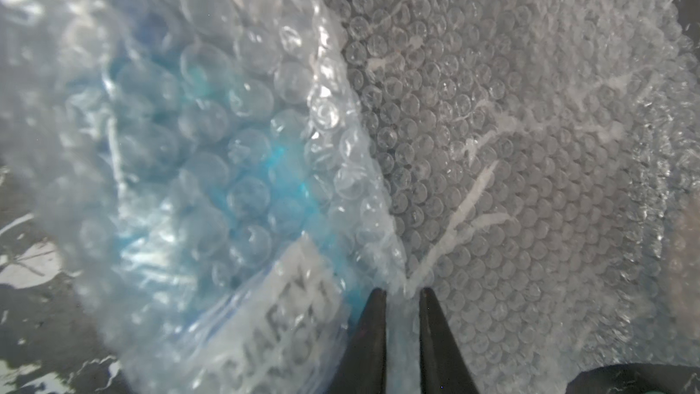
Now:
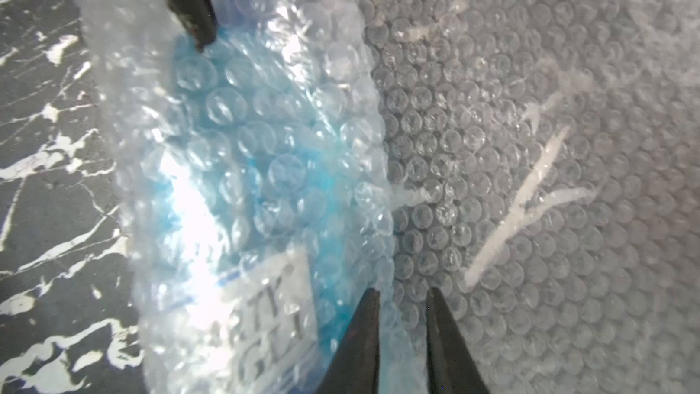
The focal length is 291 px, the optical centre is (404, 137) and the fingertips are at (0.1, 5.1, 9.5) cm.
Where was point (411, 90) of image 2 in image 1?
[372, 114]
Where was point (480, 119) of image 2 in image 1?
[429, 146]
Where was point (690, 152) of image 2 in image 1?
[580, 187]
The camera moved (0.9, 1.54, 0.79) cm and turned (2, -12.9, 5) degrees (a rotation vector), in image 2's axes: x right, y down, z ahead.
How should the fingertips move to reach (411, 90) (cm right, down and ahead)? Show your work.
In image 1: (372, 114)
Lens distortion: small
With the camera's turn undone = (372, 114) rotated by (-2, 12.9, -5) degrees = (436, 124)
Disparity in y = 124 - 90 = 34 px
Pixels from centre = 124 - 137 = -13 px
Depth = (focal length × move down - pixels from centre × move ahead) / disparity = (291 × 1.54 - (-13) × 0.79) / 34 = (448.14 - (-10.27)) / 34 = 458.41 / 34 = 13.5 cm
Right of the camera = (x - centre x) × depth / focal length = (411 - 404) × 13.5 / 291 = 0.3 cm
Down from the camera = (y - centre y) × depth / focal length = (90 - 137) × 13.5 / 291 = -2.2 cm
From the fingertips = (right, down, depth) - fingertips = (0.3, -2.2, 13.5) - (0.1, 5.1, 9.5) = (0.2, -7.3, 4.0) cm
Would closing now pinch that exact spot? no
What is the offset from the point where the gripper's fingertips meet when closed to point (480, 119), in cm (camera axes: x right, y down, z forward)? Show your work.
In image 1: (429, 146)
Lens distortion: small
With the camera's turn undone = (429, 146) rotated by (-2, 12.9, -5) degrees = (499, 152)
Disparity in y = 152 - 119 = 33 px
Pixels from centre = 152 - 137 = 15 px
Depth = (focal length × move down - pixels from centre × move ahead) / disparity = (291 × 1.54 - 15 × 0.79) / 33 = (448.14 - 11.85) / 33 = 436.29 / 33 = 13.2 cm
Right of the camera = (x - centre x) × depth / focal length = (480 - 404) × 13.2 / 291 = 3.4 cm
Down from the camera = (y - centre y) × depth / focal length = (119 - 137) × 13.2 / 291 = -0.8 cm
From the fingertips = (right, down, depth) - fingertips = (3.4, -0.8, 13.2) - (0.1, 5.1, 9.5) = (3.3, -5.9, 3.7) cm
Would closing now pinch that exact spot? no
